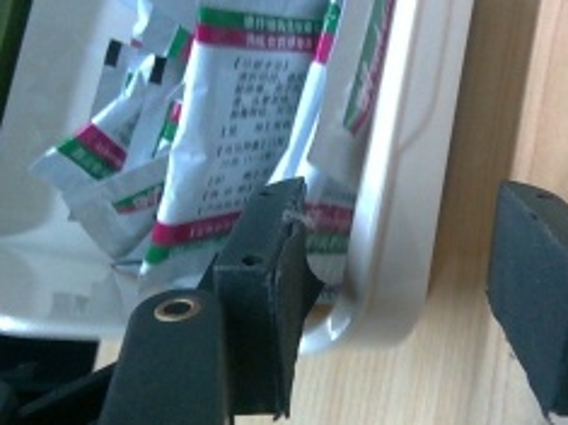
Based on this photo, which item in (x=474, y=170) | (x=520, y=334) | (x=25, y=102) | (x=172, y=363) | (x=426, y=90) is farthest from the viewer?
(x=25, y=102)

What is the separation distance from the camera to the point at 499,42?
6.13 inches

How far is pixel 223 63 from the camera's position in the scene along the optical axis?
119 mm

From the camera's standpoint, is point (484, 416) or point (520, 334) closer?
point (520, 334)

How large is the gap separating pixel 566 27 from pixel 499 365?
9.4 centimetres

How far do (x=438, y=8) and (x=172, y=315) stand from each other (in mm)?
83

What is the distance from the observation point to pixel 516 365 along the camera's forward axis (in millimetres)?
130

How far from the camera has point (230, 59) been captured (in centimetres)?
12.0

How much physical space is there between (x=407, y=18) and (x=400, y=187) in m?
0.035

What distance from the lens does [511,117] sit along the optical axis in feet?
0.479

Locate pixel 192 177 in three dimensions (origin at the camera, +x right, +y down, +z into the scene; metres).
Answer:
(-0.021, -0.008, 0.124)

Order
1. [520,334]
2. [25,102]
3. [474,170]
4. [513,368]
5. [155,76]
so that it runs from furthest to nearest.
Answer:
[25,102]
[155,76]
[474,170]
[513,368]
[520,334]

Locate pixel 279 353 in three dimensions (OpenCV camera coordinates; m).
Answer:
(0.000, 0.020, 0.077)

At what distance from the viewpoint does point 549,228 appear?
7.7 cm

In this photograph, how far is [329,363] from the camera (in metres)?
0.202

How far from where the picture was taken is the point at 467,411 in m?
0.141

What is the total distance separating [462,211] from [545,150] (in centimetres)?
3.2

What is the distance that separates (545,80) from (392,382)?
105 mm

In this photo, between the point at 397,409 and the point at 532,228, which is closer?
the point at 532,228

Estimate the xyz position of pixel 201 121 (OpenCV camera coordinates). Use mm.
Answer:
(-18, -21, 122)

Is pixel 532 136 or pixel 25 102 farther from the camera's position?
pixel 25 102

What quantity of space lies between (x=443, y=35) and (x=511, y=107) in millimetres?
49

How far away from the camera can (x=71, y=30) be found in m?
0.216
